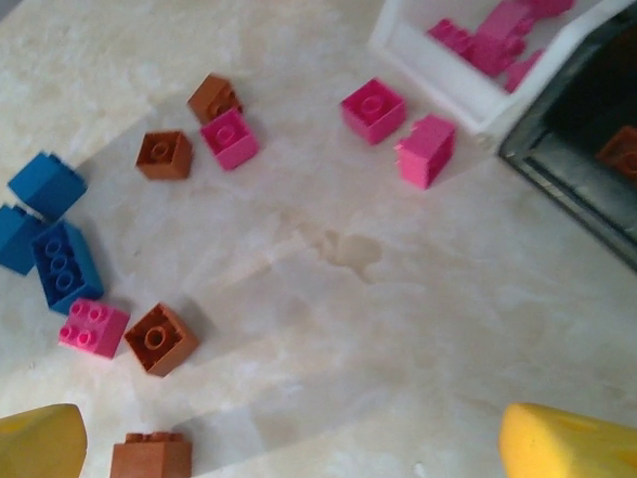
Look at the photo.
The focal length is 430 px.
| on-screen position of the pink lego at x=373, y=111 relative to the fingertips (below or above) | above |
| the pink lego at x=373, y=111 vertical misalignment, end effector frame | 1.6 inches up |
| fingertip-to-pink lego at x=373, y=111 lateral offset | 2.2 inches right |
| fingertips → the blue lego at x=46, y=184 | 12.1 inches |
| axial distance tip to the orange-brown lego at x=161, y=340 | 6.0 inches |
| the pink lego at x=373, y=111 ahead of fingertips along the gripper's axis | 9.4 inches |
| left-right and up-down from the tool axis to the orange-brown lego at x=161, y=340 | 3.2 inches left, then 3.4 inches down |
